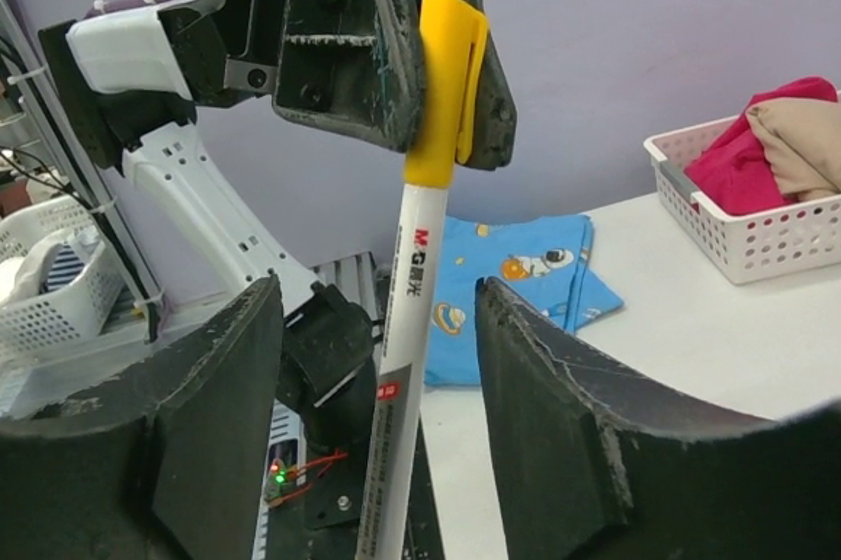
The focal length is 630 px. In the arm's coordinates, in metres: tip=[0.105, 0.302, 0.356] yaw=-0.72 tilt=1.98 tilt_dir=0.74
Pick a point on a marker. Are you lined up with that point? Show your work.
Marker: pixel (453, 26)
Spot straight below the gripper: below the image
Offset right in the image: about 0.030 m
Offset up in the image: about 0.009 m
Image right, in the arm's axes = (cos(yaw), sin(yaw)) = (cos(-0.72), sin(-0.72)) = (0.752, -0.659)
Image up, in the arm's axes = (-sin(yaw), cos(yaw)) = (0.659, 0.752)
Move = offset right * image right + offset up * image up = 0.030 * (0.752, -0.659) + 0.009 * (0.659, 0.752) = (0.028, -0.013) m
Target = tip + move = (0.105, 0.302) + (0.028, -0.013) = (0.133, 0.289) m
Length of the move = sqrt(0.028^2 + (-0.013)^2) = 0.031 m
Lined up (within 0.02 m)? 0.031 >= 0.02, so no
